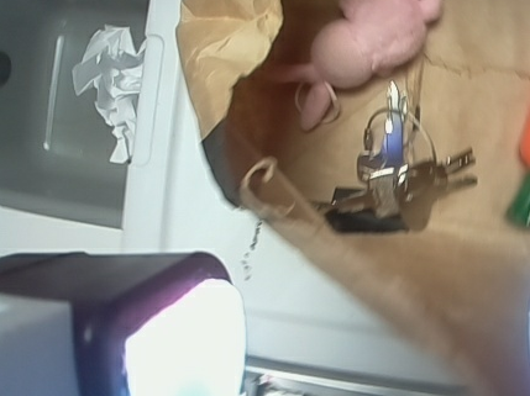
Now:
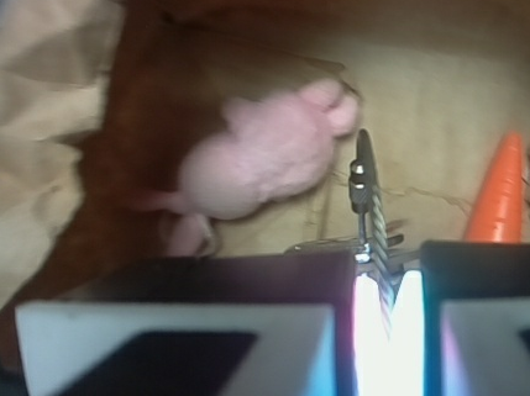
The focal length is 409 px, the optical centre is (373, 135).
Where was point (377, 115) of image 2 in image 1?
[456, 6]
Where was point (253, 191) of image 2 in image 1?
[367, 60]
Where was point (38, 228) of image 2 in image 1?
[260, 35]
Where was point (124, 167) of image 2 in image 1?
hidden
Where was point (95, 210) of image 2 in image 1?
[245, 87]
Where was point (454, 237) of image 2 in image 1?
[524, 104]
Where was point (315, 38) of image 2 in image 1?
out of view
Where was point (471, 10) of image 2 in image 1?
out of view
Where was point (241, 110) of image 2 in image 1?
out of view
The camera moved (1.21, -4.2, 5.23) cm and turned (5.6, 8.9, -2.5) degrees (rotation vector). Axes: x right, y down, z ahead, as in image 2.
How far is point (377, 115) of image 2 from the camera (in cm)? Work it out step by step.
Same point in image 1: (456, 6)
Lens distortion: small
With the camera's turn undone = (456, 6) rotated by (-5.6, -8.9, 2.5) degrees = (395, 53)
Disparity in y = 53 - 115 = -62 px
Pixels from centre = 53 - 135 = -82 px
Depth = (focal length * move down - pixels from centre * move ahead) / disparity = (409 * (-4.2) - (-82) * 5.23) / (-62) = (-1717.8 - (-428.86)) / (-62) = -1288.94 / (-62) = 20.8 cm
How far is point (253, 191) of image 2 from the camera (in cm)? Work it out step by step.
Same point in image 1: (367, 60)
Lens distortion: small
With the camera's turn undone = (367, 60) rotated by (-5.6, -8.9, 2.5) degrees = (306, 98)
Disparity in y = 98 - 191 = -93 px
Pixels from centre = 98 - 135 = -37 px
Depth = (focal length * move down - pixels from centre * move ahead) / disparity = (409 * (-4.2) - (-37) * 5.23) / (-93) = (-1717.8 - (-193.51)) / (-93) = -1524.29 / (-93) = 16.4 cm
